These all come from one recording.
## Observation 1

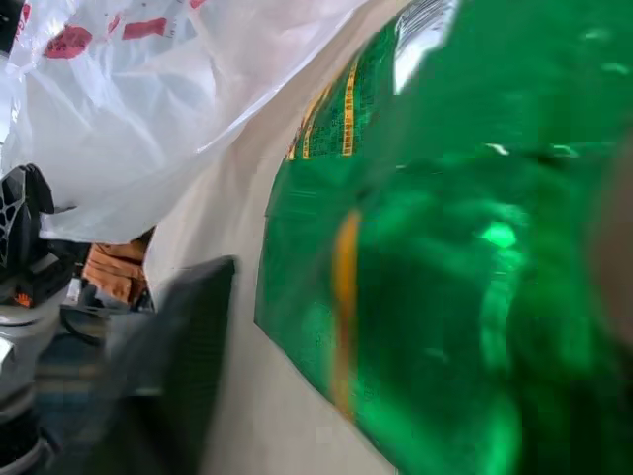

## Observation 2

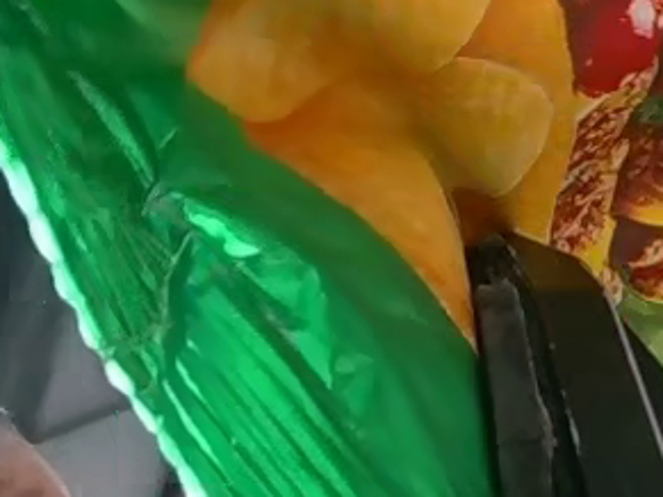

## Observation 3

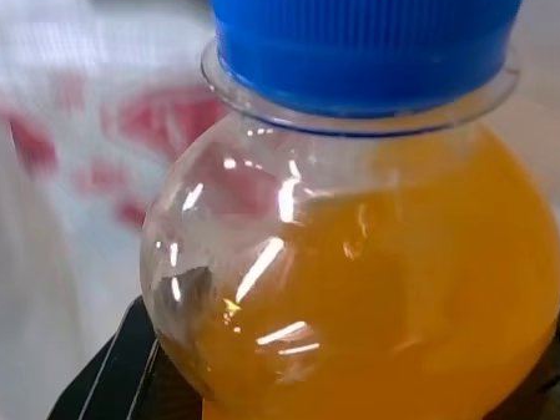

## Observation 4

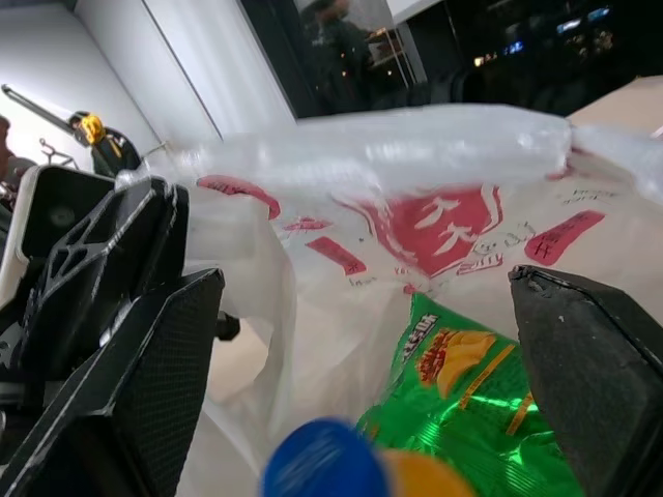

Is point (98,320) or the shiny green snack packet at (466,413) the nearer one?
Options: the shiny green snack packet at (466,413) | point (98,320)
point (98,320)
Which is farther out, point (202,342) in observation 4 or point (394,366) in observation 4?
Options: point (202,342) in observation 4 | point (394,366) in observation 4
point (394,366) in observation 4
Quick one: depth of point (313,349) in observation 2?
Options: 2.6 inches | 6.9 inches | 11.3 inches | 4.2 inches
2.6 inches
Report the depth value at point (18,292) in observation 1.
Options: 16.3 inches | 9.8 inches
9.8 inches
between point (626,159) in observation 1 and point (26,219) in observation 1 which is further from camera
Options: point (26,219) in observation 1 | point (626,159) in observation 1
point (26,219) in observation 1
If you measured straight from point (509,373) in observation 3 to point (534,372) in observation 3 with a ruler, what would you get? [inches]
0.3 inches
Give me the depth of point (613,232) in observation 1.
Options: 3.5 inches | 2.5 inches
2.5 inches
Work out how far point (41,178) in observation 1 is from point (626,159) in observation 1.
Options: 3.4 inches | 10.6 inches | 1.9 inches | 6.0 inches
10.6 inches
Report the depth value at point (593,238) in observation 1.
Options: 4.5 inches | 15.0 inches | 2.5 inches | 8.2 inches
2.5 inches
